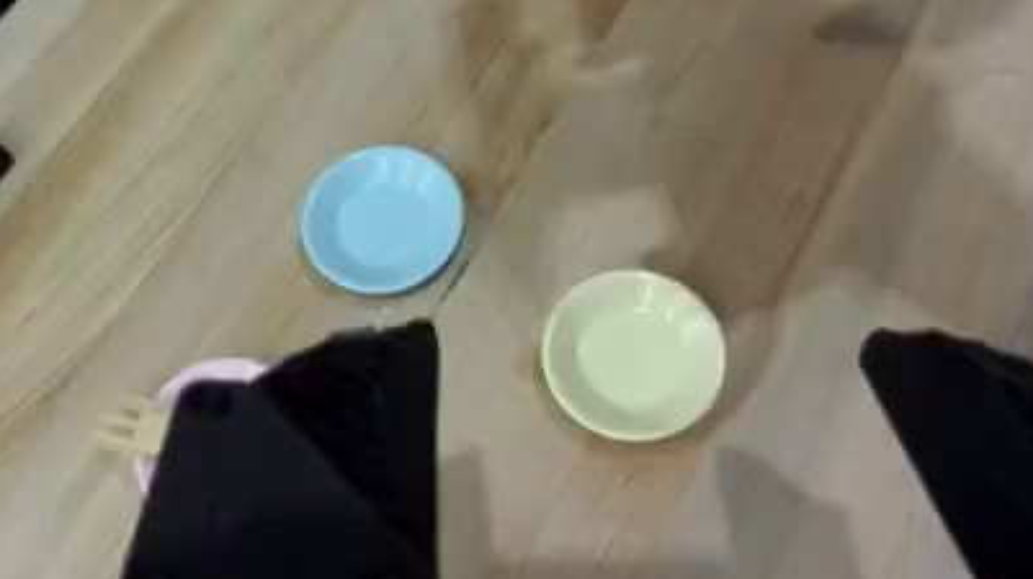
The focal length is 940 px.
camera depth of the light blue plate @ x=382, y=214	46.1 centimeters.
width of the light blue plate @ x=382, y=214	7.8 centimeters.
